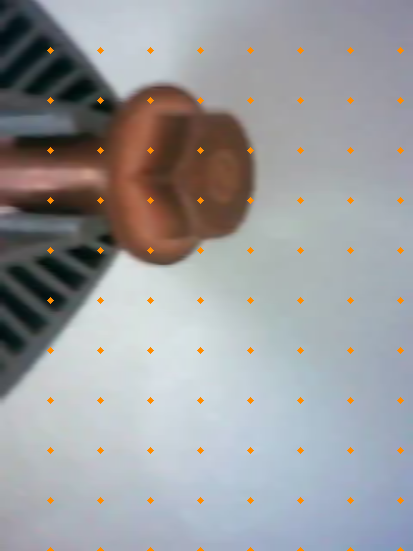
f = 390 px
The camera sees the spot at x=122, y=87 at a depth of 136 mm.
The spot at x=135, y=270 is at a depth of 140 mm.
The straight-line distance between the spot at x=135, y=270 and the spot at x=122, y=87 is 64 mm.
